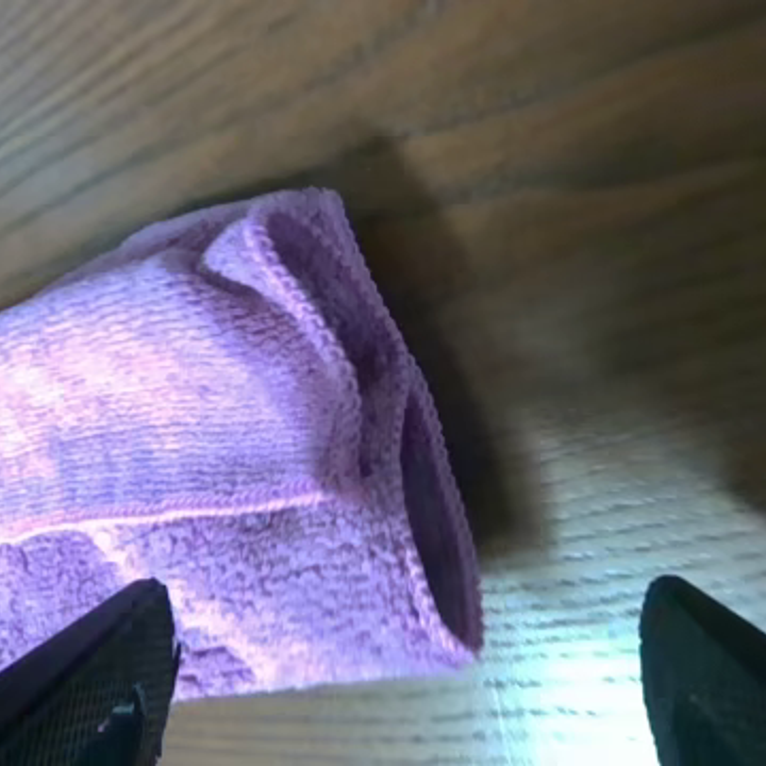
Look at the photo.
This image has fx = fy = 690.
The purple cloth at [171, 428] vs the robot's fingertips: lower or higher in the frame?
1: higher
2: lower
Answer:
1
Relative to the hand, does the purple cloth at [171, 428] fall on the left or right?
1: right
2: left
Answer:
2
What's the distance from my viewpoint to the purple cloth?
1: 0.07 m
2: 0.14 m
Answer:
2
